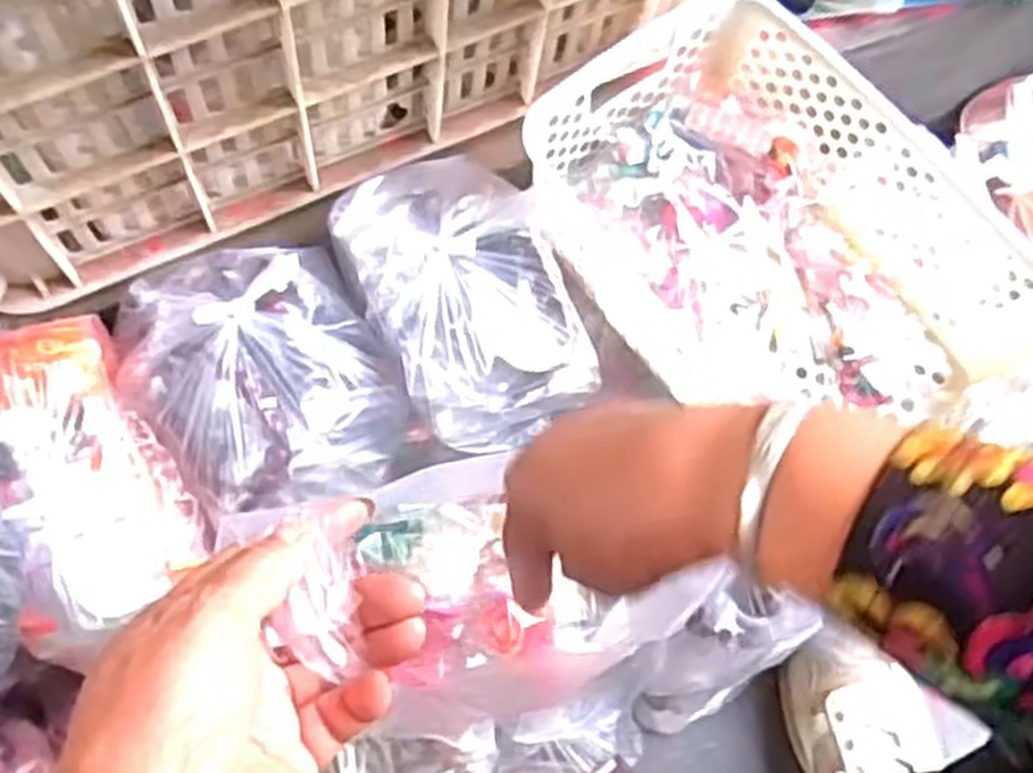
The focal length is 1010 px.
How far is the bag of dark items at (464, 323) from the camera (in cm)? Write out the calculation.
Edge pixels: (408, 165), (521, 446)
Physical span ≈ 17.5 cm
Span in pixels = √((521 - 408)² + (446 - 165)²) = 303 px
Depth = focal length × physical span / span in pixels = 1010 × 17.5 / 303 = 58.3 cm
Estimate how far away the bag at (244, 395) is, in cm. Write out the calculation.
Edge pixels: (117, 382), (403, 382)
Physical span ≈ 16.1 cm
Span in pixels = 403 - 117 = 286 px
Depth = focal length × physical span / span in pixels = 1010 × 16.1 / 286 = 56.9 cm
